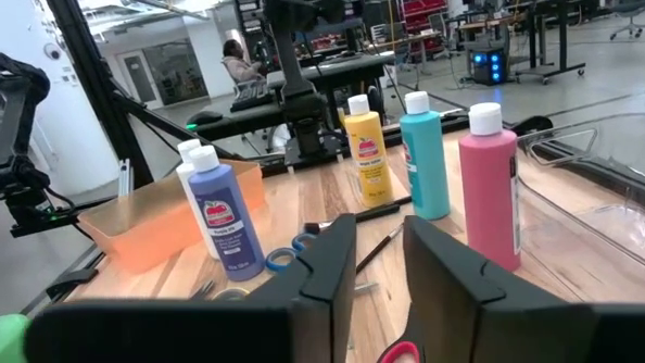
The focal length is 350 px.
gripper tip distance to the white cap at (485, 112): 231 mm
gap fingertips the pink bottle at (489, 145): 223 mm
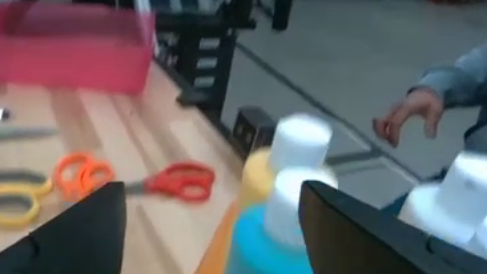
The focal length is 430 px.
gripper tip distance to the white cap at (304, 131): 119 mm
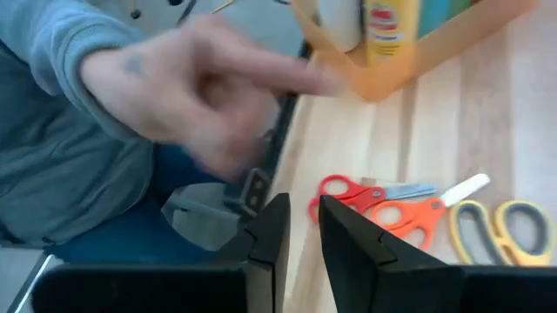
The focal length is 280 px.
gripper tip distance to the orange-handled scissors at (422, 213): 200 mm
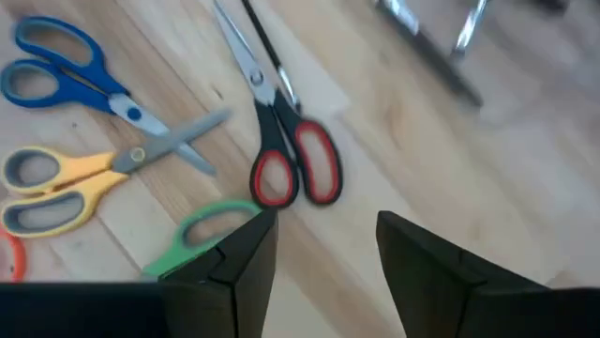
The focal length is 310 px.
gripper tip distance to the green scissors at (182, 253): 177 mm
